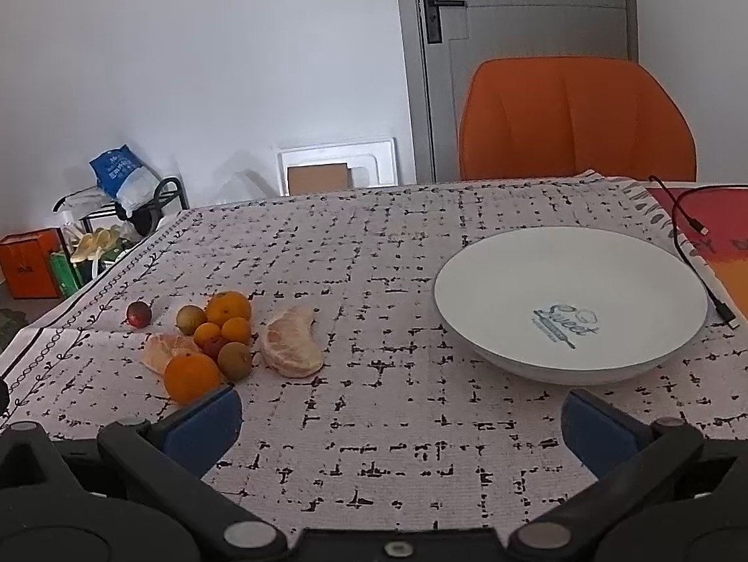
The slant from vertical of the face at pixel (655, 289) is 54°.
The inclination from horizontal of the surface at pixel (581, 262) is 32°.
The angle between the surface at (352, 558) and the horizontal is 17°.
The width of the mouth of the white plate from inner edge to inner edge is 19.2 cm.
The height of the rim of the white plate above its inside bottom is 3.3 cm.
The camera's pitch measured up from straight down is 62°.
